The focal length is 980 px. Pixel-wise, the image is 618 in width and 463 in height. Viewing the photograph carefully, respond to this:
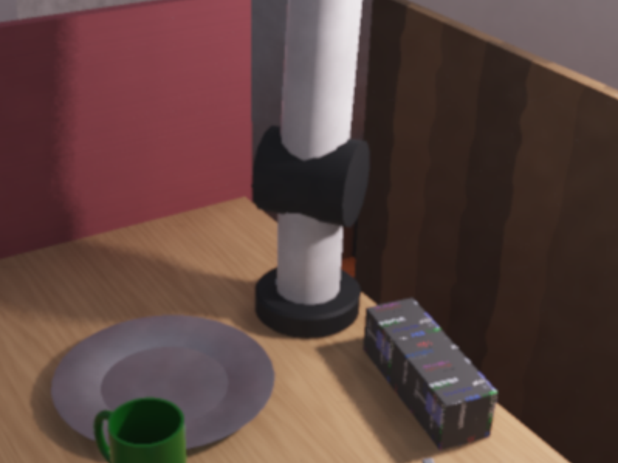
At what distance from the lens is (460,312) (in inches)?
59.89

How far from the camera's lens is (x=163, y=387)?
110.4 centimetres

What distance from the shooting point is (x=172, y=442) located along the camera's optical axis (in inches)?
34.92

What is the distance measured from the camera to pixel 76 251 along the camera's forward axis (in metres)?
1.370

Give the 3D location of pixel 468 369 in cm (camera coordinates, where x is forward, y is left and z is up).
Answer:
(105.6, -17.3, -15.0)

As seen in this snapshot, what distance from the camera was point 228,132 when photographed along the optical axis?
4.800 ft

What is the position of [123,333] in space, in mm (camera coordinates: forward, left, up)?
(1181, 226, -124)

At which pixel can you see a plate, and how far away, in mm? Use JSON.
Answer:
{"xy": [169, 367], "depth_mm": 1137}

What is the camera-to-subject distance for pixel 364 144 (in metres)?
1.150

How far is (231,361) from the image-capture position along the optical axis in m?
1.145

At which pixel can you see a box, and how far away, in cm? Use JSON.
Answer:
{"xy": [429, 373], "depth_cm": 104.7}

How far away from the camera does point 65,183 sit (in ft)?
4.437

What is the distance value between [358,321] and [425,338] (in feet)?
0.500
